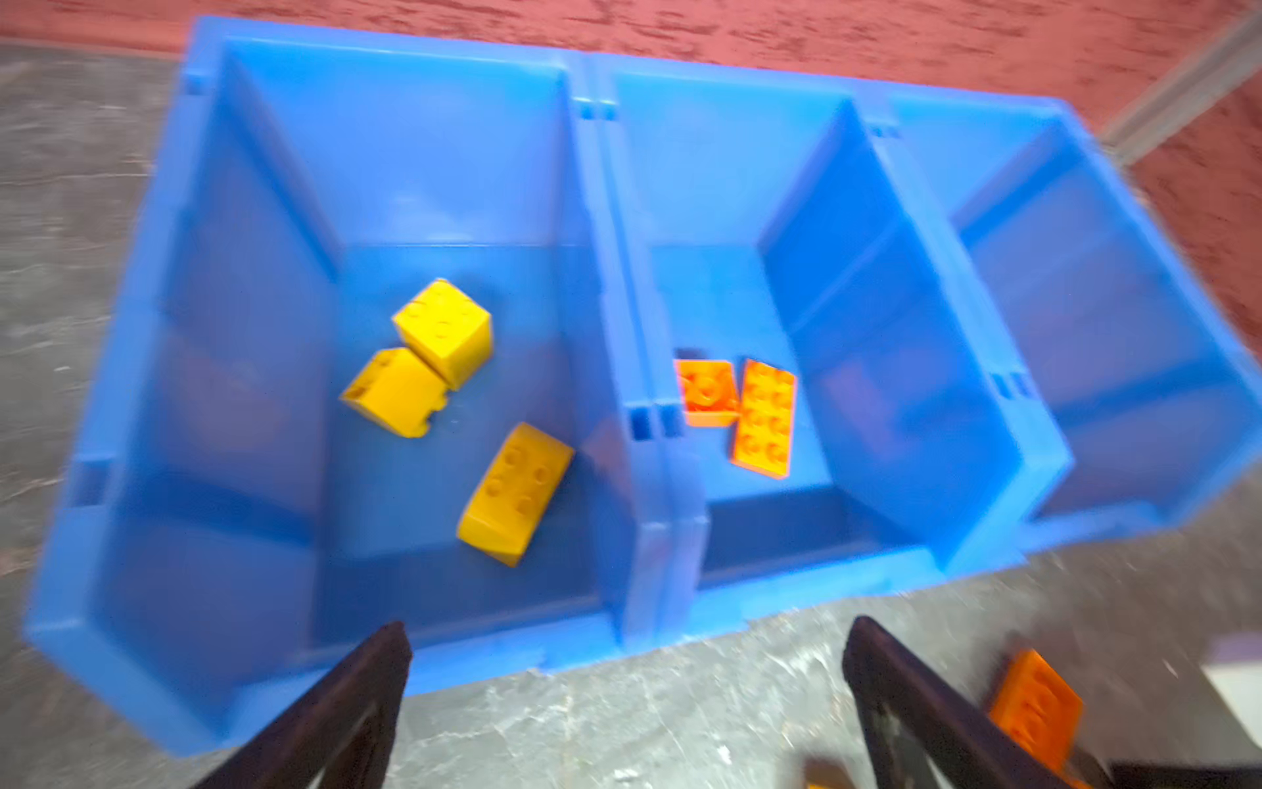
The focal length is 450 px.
measured depth of the yellow brick near [396, 390]: 21 cm.
measured depth of the orange brick near [764, 429]: 27 cm.
measured depth of the yellow lego near [506, 507]: 21 cm.
measured depth of the blue container near [904, 242]: 21 cm.
